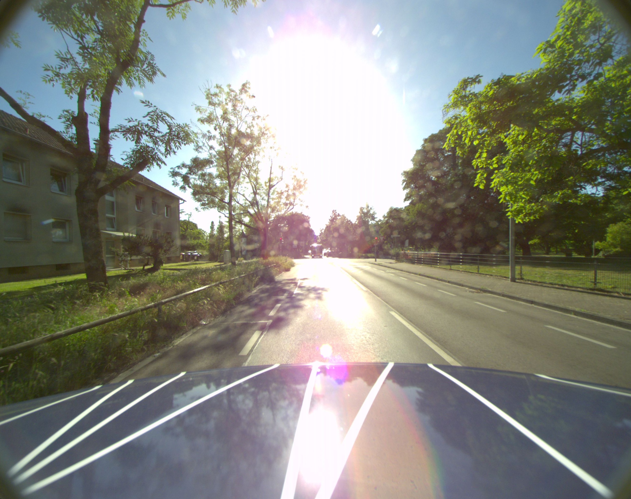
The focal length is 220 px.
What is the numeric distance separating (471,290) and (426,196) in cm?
2009

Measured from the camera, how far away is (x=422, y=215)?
75.9 ft

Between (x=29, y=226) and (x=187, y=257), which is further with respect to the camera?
(x=187, y=257)

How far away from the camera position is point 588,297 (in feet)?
22.8

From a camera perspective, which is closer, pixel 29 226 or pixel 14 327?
pixel 14 327

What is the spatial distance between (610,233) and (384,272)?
19380 millimetres

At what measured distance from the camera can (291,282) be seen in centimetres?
1163

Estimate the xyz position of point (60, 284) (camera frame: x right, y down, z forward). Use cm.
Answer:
(-1166, 146, 1007)

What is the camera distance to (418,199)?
27630 mm

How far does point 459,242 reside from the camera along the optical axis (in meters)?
17.4

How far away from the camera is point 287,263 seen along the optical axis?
1928 centimetres

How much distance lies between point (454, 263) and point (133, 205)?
2640 cm

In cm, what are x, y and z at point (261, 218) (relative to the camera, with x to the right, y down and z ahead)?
(-546, -323, 2176)

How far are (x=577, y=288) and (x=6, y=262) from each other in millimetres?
23901

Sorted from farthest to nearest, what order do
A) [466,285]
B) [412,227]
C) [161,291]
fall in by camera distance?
[412,227] → [466,285] → [161,291]

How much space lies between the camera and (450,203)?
2540cm

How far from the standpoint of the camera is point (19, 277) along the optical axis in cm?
1086

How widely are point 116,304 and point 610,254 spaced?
3176cm

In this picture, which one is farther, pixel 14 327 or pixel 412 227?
pixel 412 227

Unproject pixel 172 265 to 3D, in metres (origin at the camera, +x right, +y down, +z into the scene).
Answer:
(-13.56, 1.29, 20.81)

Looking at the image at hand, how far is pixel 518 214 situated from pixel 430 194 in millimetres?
18924

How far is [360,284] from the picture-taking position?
10847 mm

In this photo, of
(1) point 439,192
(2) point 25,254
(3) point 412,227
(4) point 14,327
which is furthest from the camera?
(1) point 439,192
